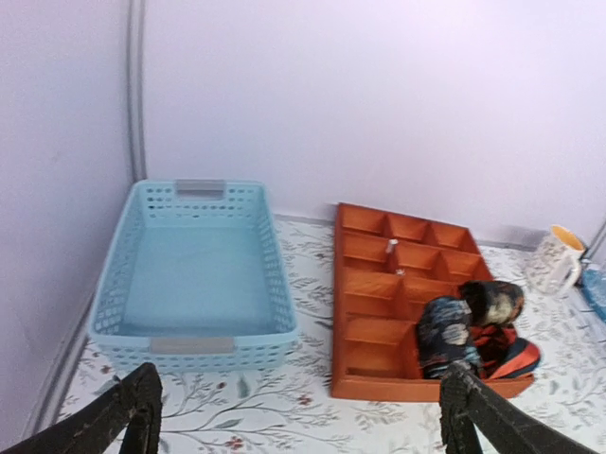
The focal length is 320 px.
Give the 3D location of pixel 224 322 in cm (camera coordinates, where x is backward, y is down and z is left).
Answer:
(-37.8, 12.3, 9.2)

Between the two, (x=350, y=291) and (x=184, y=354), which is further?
(x=350, y=291)

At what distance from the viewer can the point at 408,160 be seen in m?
0.56

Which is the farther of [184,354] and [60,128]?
[60,128]

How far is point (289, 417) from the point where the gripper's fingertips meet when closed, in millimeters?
255

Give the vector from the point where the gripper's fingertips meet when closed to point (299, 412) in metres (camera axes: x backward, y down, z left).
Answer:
(-0.210, 0.151, 0.001)

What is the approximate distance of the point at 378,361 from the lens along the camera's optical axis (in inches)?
14.35

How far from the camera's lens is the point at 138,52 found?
43.0 centimetres

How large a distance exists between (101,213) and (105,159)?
8.7 cm

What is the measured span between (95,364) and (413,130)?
58.4cm

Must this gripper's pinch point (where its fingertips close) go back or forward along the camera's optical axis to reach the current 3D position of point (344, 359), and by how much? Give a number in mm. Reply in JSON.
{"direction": "forward", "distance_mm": 218}

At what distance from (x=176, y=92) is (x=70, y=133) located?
0.650 feet

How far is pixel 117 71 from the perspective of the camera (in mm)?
422

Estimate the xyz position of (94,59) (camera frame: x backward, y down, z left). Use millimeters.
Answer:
(-347, -227, 286)

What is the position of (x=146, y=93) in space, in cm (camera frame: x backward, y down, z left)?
(-47.4, -21.9, 26.0)

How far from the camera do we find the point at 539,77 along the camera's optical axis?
0.45 metres

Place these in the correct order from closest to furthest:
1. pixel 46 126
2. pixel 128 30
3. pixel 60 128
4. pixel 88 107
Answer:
pixel 46 126
pixel 60 128
pixel 88 107
pixel 128 30

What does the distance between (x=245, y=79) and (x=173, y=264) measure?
0.994 ft

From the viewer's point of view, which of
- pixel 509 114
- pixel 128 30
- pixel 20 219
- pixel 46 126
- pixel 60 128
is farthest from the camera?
pixel 509 114

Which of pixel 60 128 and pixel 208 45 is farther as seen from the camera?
pixel 208 45

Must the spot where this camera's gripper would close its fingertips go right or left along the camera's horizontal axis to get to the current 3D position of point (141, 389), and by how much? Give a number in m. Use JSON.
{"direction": "left", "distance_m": 0.048}

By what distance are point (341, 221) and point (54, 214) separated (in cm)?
41.6

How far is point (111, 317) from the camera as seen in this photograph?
30.5cm

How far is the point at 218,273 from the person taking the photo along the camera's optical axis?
1.441 ft

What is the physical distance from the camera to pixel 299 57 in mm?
454

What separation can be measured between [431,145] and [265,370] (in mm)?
458

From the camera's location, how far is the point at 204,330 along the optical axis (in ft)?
1.19
